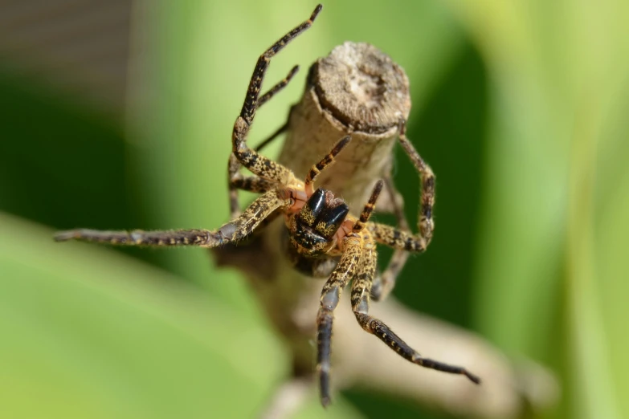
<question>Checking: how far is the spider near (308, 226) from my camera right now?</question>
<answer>The spider near (308, 226) appears at a camera distance of 4.2 in.</answer>
